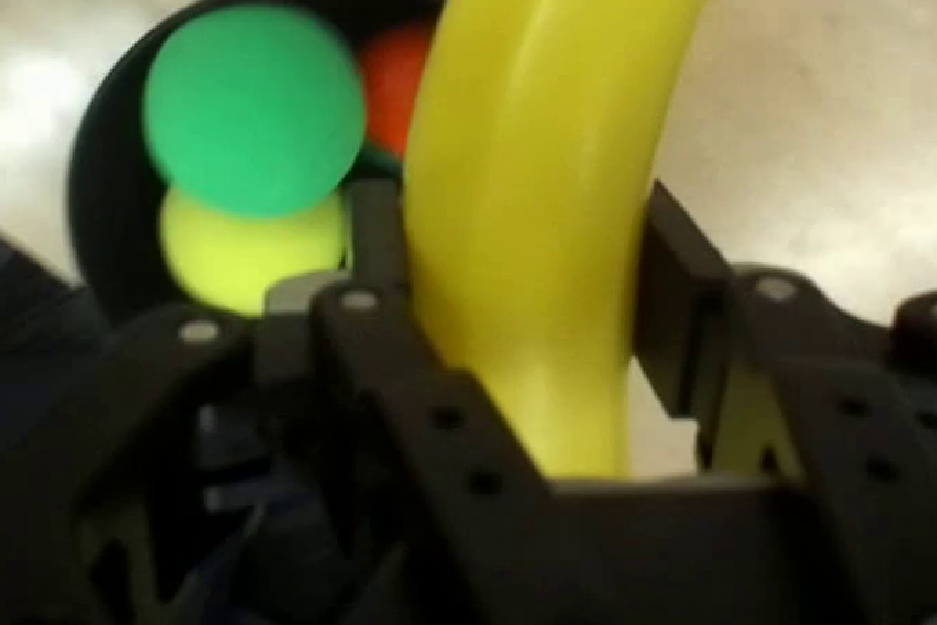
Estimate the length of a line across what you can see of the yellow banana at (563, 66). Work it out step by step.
Real size ≈ 3.5 cm
Edge pixels: (436, 31), (670, 95)
Size in the image = √((670 - 436)² + (95 - 31)²) = 243 px
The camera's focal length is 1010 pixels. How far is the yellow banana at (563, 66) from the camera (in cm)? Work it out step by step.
Depth = focal length · real size / size in the image = 1010 · 3.5 / 243 = 14.5 cm
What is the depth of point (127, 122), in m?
0.299
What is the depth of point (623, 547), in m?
0.087
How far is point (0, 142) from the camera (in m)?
0.372
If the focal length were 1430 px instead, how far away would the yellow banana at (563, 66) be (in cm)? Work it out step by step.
Depth = focal length · real size / size in the image = 1430 · 3.5 / 243 = 20.6 cm
